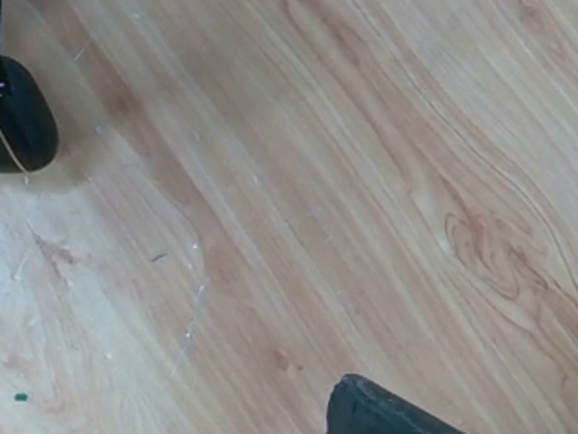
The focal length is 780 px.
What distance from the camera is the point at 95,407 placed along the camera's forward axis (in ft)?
1.101

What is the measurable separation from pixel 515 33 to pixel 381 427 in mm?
308

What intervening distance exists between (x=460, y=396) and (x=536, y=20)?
17.3cm

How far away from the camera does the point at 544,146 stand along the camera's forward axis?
384 millimetres

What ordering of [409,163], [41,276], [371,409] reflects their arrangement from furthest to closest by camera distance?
[409,163]
[41,276]
[371,409]

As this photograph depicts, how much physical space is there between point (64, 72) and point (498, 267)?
0.215 m

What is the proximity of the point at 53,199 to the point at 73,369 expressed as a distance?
0.256 ft

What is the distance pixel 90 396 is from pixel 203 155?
0.396 feet

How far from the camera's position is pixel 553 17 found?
1.293ft

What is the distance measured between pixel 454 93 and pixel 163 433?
20.2 cm

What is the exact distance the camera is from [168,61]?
366 millimetres

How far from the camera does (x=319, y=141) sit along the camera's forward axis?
0.370m

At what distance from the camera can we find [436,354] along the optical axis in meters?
0.362

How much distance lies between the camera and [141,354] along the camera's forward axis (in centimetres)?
34.2

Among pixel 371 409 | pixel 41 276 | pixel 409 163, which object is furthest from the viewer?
pixel 409 163

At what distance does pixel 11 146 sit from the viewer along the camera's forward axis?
0.310m

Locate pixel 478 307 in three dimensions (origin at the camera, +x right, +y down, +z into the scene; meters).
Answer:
(0.081, 0.041, 0.368)

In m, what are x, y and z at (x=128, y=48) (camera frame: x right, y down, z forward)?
(-0.075, -0.078, 0.364)

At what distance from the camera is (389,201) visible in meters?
0.370

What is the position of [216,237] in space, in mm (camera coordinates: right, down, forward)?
(-34, 10, 356)

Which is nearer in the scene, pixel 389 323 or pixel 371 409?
pixel 371 409

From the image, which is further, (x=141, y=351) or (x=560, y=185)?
(x=560, y=185)

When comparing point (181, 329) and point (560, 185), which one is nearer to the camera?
point (181, 329)
